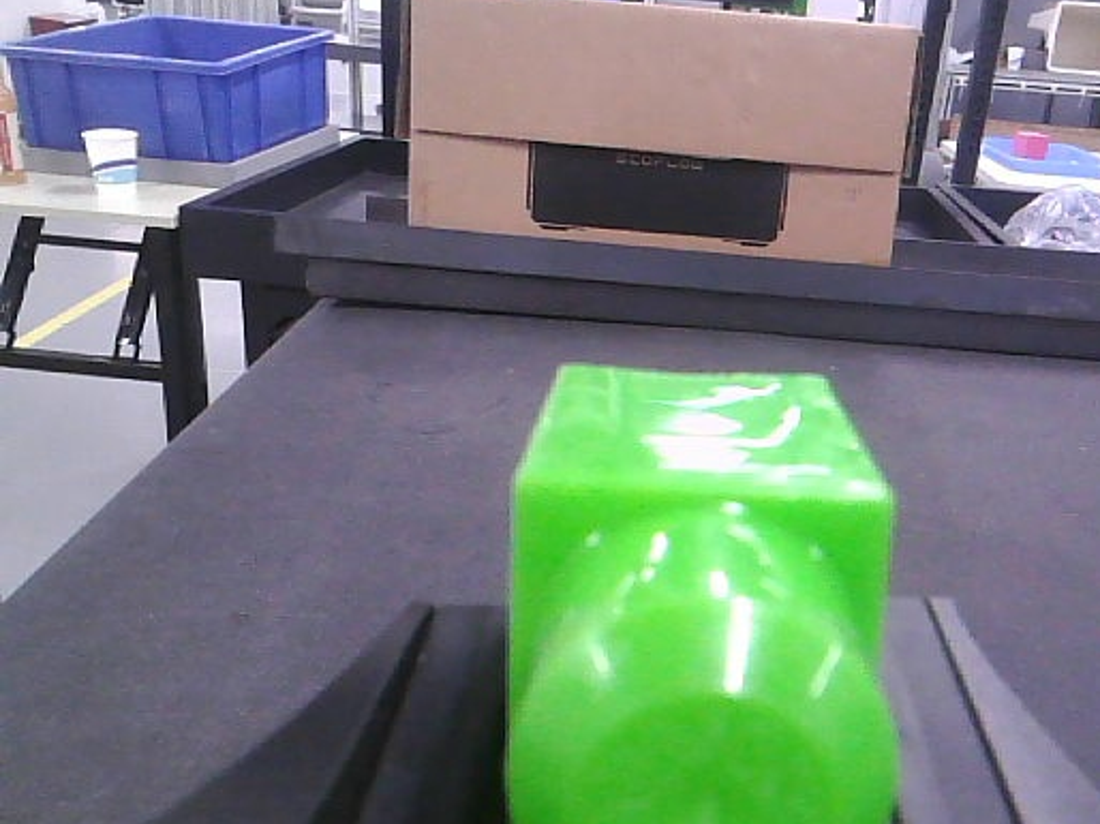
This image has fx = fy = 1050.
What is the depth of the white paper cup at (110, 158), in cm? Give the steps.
Real span: about 6.9 cm
Endpoints: (110, 129), (110, 182)
Span in the image = 182 - 129 = 53 px
Depth = focal length * real span / span in the image = 1050 * 6.9 / 53 = 136.7 cm
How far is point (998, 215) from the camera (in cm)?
179.2
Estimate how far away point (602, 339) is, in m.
0.950
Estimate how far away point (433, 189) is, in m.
0.962
